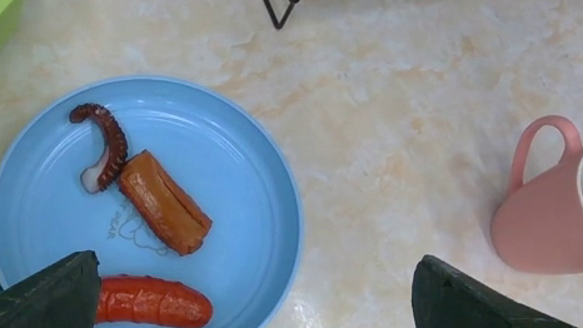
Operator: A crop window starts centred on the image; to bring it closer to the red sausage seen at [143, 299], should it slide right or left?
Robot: left
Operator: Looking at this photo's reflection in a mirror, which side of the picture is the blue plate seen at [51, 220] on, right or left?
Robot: right
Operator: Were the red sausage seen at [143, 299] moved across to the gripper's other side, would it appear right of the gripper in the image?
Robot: yes
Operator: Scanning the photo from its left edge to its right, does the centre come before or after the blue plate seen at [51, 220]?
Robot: after
